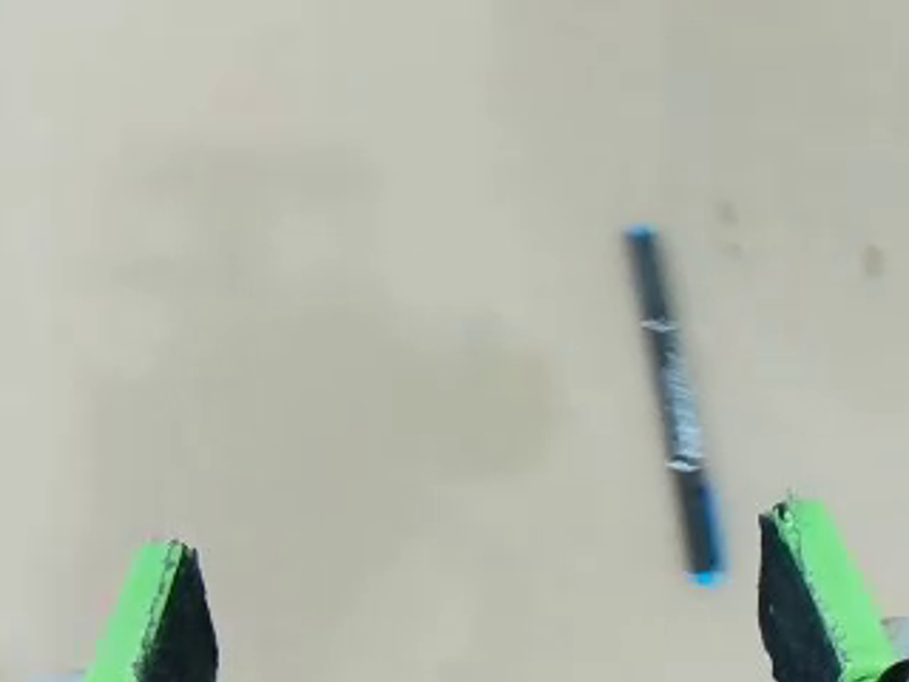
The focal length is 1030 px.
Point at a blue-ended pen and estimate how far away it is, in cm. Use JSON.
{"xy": [700, 515], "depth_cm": 35.3}
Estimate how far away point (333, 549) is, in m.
0.367
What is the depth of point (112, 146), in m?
0.378
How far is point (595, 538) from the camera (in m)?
0.362
